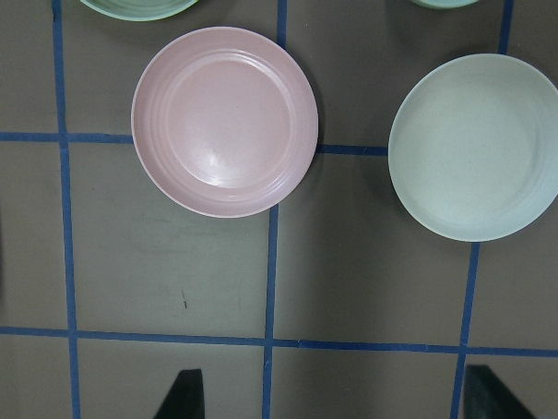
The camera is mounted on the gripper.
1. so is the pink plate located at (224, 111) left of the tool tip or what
Yep
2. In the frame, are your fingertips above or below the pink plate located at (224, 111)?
Below
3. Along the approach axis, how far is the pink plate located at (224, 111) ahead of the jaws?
33.3 centimeters
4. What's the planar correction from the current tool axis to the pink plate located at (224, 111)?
9.6 centimeters left / 14.5 centimeters up
